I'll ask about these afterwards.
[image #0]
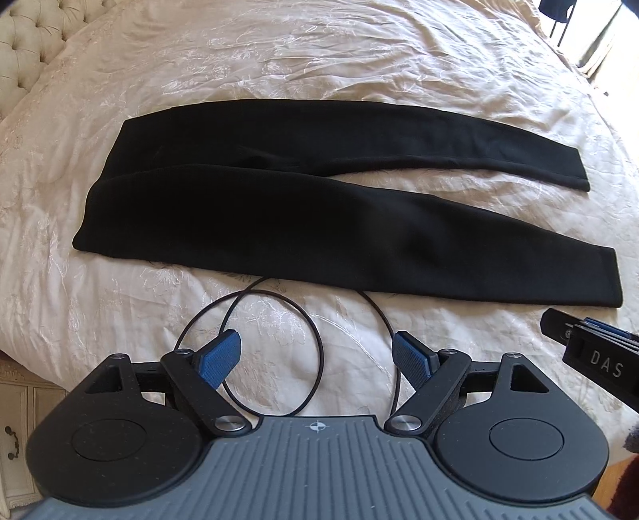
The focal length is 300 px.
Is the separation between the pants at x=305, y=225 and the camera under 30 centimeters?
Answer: no
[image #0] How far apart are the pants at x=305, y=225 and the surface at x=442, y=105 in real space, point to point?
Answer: around 34.0 centimeters
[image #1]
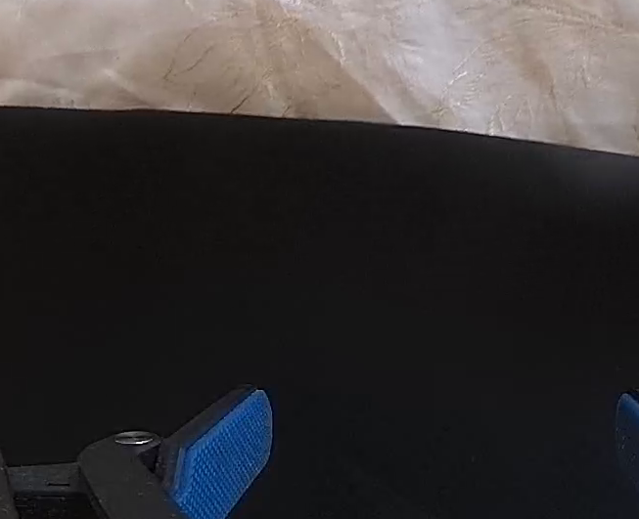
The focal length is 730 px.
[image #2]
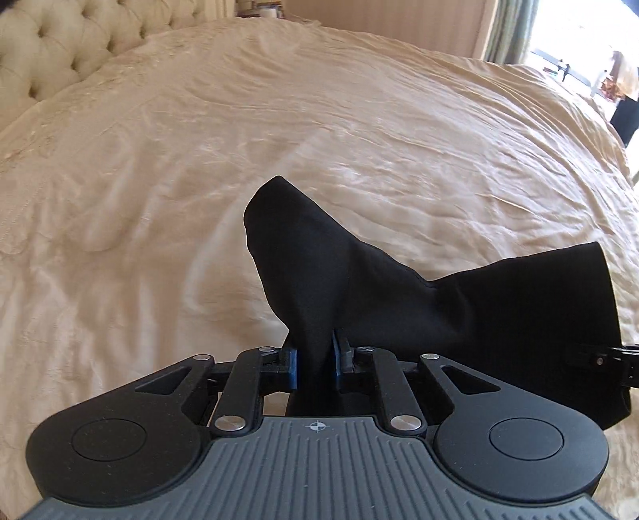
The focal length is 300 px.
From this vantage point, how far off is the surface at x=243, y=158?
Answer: around 40.9 centimeters
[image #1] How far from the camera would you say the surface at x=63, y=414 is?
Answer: around 25.4 centimeters
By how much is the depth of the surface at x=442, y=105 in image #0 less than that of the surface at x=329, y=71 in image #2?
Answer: 23.7 centimeters
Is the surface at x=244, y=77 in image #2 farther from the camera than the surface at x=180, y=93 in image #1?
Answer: yes
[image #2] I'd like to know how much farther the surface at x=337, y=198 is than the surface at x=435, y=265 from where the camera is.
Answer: around 4.9 centimeters
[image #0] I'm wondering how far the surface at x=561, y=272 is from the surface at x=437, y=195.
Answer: around 21.1 centimeters
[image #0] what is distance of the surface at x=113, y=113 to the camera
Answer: around 49.8 centimeters
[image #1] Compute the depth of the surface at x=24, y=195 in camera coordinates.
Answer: around 27.1 centimeters
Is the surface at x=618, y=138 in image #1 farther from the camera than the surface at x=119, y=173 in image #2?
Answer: no
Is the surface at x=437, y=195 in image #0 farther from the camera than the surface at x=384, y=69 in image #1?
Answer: yes
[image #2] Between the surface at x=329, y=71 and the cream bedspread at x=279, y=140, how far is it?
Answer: around 40.7 centimeters
